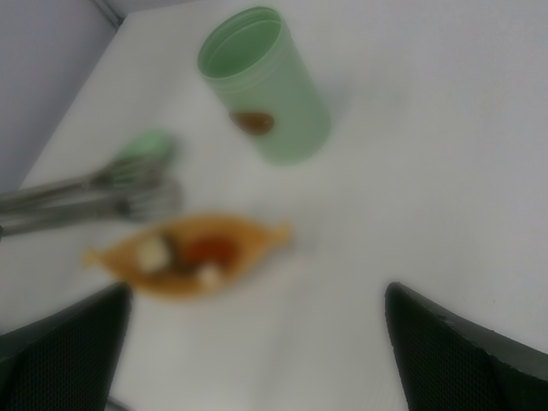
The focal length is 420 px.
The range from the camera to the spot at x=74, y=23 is 935 mm.
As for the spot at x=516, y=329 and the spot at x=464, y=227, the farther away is the spot at x=464, y=227.
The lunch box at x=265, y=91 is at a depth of 448 mm.
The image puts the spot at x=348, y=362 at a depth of 393 mm.
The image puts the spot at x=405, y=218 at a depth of 444 mm.
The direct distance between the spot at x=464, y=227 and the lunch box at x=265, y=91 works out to 242 mm.
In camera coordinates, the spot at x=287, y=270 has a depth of 471 mm.
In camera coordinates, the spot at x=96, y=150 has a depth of 751 mm.
